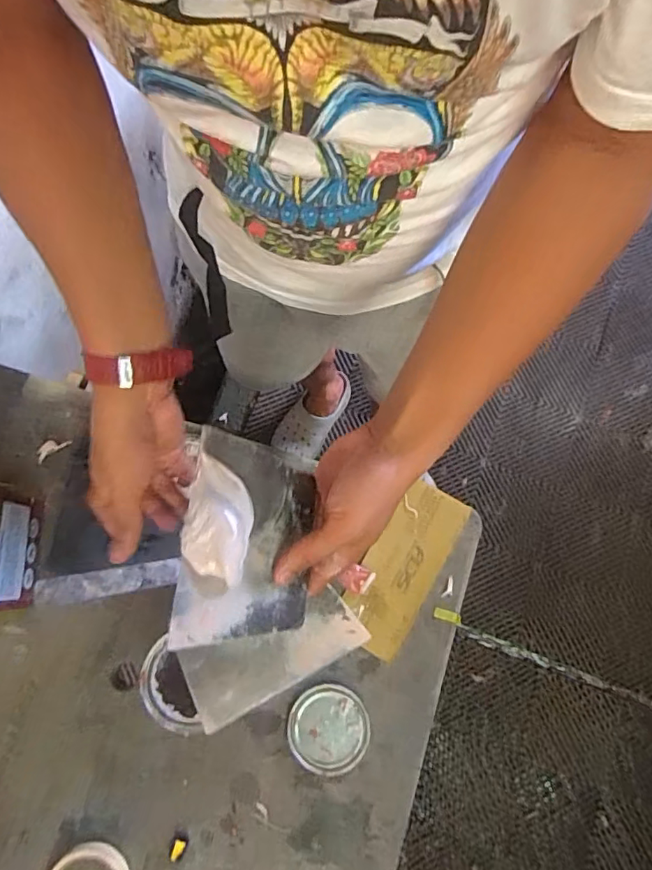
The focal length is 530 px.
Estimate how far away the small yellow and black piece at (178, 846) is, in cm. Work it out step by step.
Endpoints: (182, 833), (174, 863)
Real size: about 3.6 cm
Apparent size = sqrt((182 - 174)^2 + (863 - 833)^2) = 31 px
Depth = focal length * real size / apparent size = 530 * 3.6 / 31 = 61.5 cm
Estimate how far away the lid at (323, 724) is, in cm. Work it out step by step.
Endpoints: (328, 683), (328, 777)
Real size: about 11.7 cm
Apparent size = 777 - 683 = 94 px
Depth = focal length * real size / apparent size = 530 * 11.7 / 94 = 66.0 cm
